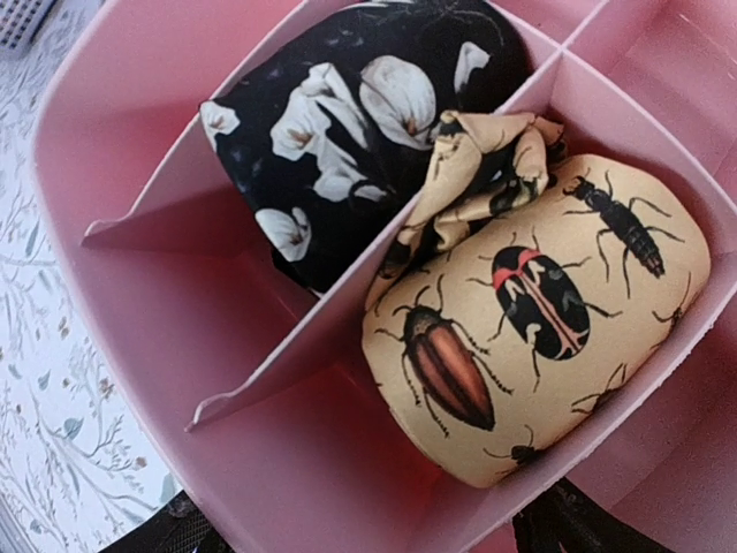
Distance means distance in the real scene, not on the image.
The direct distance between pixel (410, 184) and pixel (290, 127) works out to 26 mm.
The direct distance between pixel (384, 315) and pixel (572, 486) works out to 57 mm.
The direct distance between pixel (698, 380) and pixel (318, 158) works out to 147 mm.
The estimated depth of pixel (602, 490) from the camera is 113 mm.
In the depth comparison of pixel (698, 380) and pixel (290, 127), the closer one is pixel (290, 127).
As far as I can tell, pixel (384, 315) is 78 mm from the camera.
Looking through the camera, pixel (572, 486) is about 69 mm away.
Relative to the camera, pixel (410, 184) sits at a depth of 74 mm.
